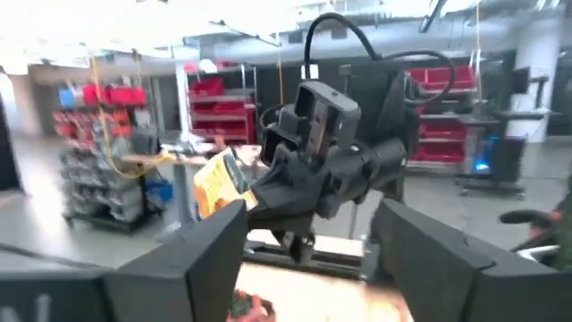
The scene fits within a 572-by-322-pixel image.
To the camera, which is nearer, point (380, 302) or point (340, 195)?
point (340, 195)

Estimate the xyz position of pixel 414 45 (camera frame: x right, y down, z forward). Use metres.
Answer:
(2.001, -1.881, 4.568)

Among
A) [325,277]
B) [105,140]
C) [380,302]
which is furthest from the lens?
[105,140]

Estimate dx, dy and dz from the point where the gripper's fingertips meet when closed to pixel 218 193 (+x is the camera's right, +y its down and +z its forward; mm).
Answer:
(-61, 3, 100)

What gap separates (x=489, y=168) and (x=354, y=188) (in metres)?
4.070

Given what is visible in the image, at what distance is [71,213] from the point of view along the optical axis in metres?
3.029

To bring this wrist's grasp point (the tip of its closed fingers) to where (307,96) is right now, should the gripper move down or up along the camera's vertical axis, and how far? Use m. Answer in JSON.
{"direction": "up", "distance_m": 0.074}

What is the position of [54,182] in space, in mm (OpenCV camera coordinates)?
(-3603, 284, 4419)

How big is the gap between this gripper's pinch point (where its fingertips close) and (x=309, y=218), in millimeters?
134

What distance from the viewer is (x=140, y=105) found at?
2.822 m

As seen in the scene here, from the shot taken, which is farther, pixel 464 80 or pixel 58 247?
pixel 464 80

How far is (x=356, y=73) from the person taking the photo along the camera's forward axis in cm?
28.0

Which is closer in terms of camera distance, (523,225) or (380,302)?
(380,302)

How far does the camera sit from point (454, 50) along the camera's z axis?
4.296 metres

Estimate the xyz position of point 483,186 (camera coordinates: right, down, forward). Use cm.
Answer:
(241.0, 28.3, 355.0)

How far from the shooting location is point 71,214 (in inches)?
118.99

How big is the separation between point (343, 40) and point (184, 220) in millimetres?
3806

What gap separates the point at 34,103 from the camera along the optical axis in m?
4.508

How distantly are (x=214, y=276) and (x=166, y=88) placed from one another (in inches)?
234.19

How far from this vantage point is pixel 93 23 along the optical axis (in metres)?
4.569

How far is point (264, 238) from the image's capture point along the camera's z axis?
0.828m

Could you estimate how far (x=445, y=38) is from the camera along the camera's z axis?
437.1 centimetres

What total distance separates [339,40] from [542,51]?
2793 millimetres

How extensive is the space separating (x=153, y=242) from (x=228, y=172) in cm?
286.7

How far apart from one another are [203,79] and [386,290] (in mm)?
5418

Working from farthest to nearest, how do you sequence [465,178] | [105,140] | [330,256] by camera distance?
[465,178] > [105,140] > [330,256]

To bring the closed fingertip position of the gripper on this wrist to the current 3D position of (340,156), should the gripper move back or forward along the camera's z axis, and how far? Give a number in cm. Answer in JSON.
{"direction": "forward", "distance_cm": 15.0}
